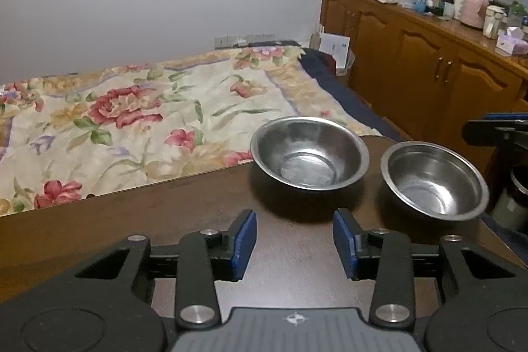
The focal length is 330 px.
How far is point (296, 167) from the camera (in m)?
0.40
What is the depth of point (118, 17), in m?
1.68
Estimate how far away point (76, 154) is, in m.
0.76
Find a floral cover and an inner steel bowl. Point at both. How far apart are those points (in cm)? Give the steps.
Floral cover: pixel (63, 138), depth ~ 80.7 cm
Inner steel bowl: pixel (312, 154), depth ~ 41.4 cm
Gap across the image ~ 71.8 cm
Depth gap = 80.7 - 41.4 = 39.3 cm
Total distance = sqrt(gap across the image**2 + depth gap**2) = sqrt(71.8**2 + 39.3**2) = 81.9 cm
